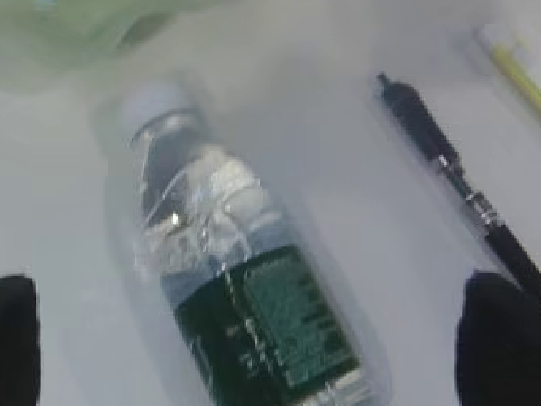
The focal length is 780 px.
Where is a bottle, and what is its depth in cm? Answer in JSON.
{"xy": [286, 379], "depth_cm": 28.8}
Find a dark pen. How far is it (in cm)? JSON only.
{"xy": [402, 99], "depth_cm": 38.6}
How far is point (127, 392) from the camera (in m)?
0.341
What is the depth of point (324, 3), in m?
0.416
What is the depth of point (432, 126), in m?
0.380
